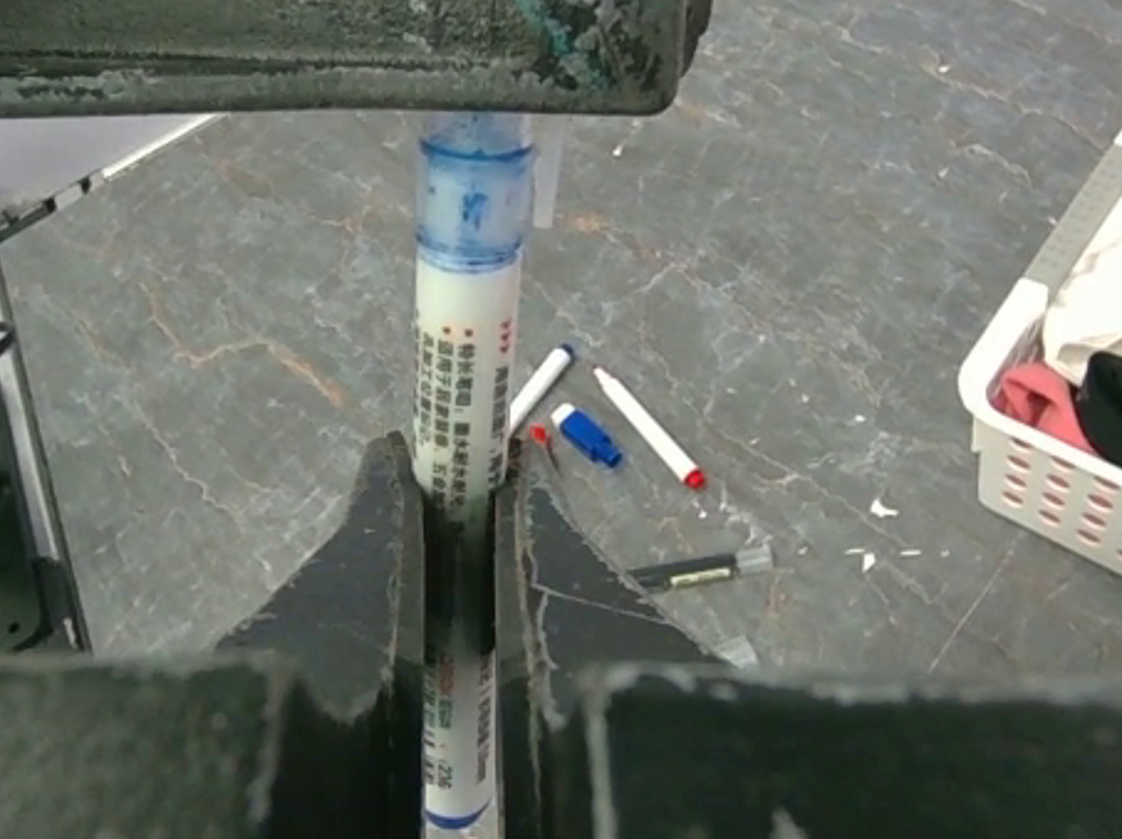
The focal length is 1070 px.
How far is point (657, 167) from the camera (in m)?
0.613
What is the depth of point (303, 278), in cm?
64.1
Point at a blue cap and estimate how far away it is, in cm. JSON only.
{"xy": [583, 431], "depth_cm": 51.0}
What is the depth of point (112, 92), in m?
0.094
